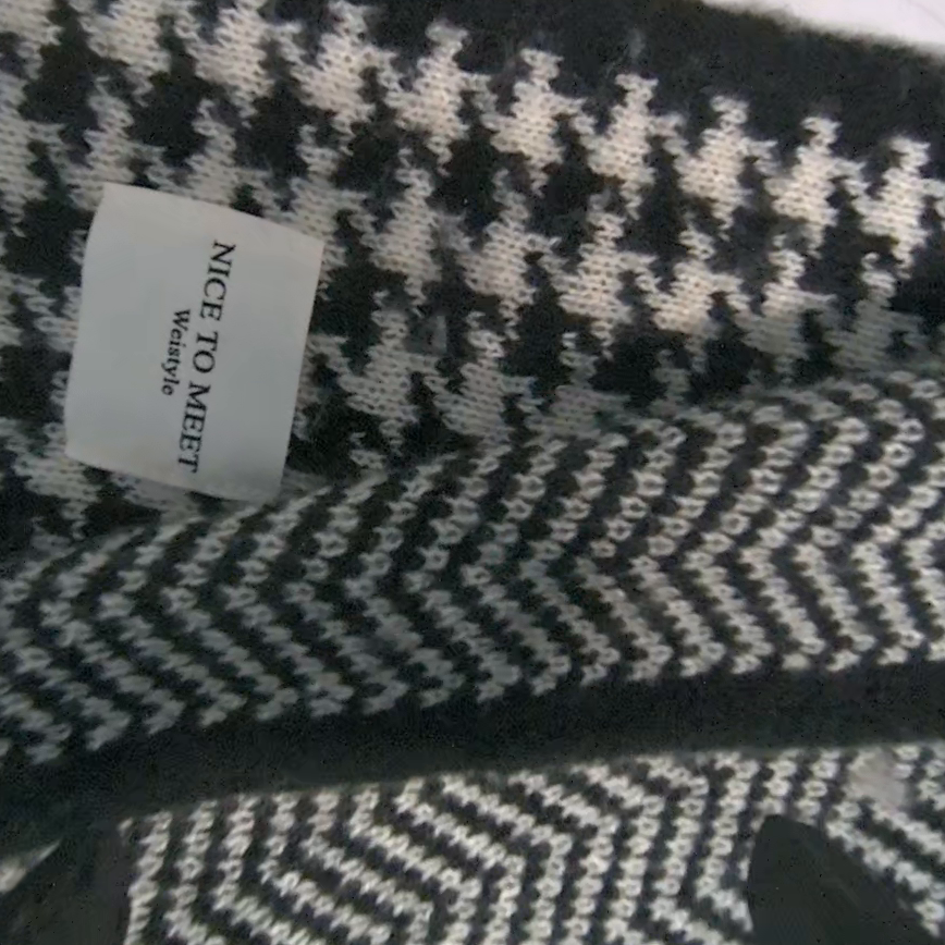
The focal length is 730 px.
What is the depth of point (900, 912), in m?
0.071
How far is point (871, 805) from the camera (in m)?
0.146
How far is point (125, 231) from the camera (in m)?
0.133
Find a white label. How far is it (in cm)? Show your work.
Position in the image: (201, 279)
Endpoints: (78, 323), (301, 365)
Apparent size = √((301 − 78)² + (365 − 323)²) = 227 px
Physical size ≈ 4.1 cm
Distance from the camera = focal length × physical size ÷ apparent size = 730 × 4.1 ÷ 227 = 13.2 cm
